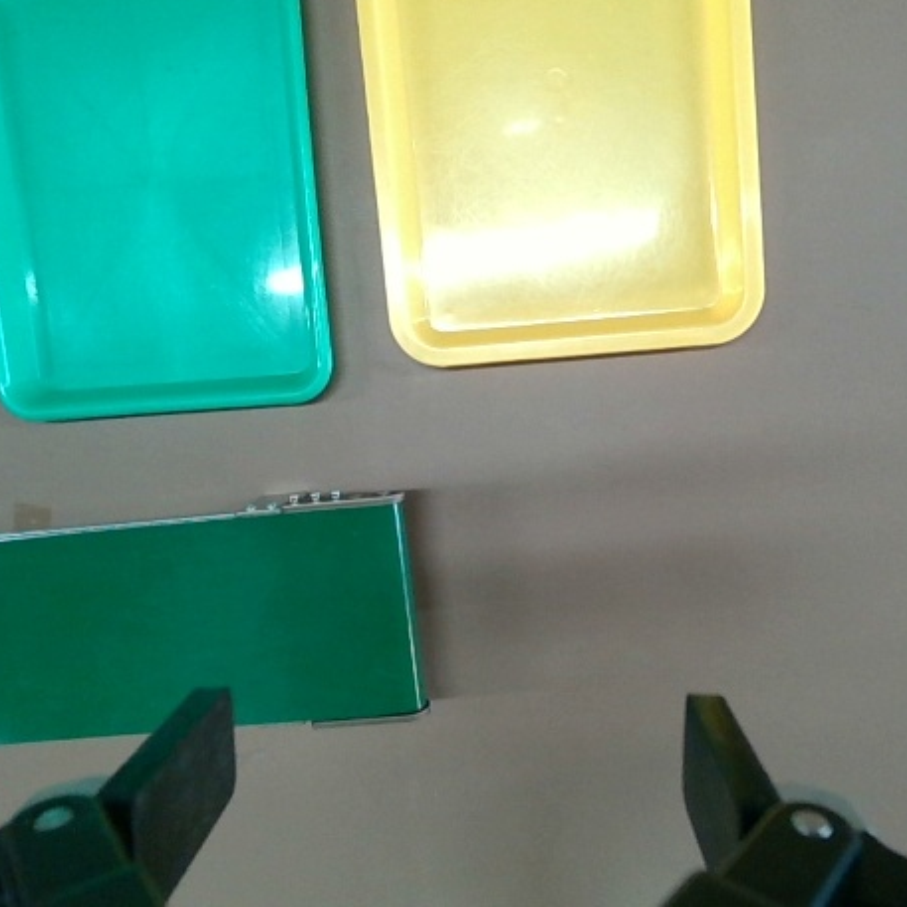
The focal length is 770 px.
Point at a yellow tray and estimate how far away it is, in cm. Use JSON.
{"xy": [562, 102], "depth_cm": 54.9}
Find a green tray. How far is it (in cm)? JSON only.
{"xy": [129, 104], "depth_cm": 55.9}
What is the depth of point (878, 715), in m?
0.60
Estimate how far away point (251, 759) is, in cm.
61.6
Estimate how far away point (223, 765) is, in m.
0.14
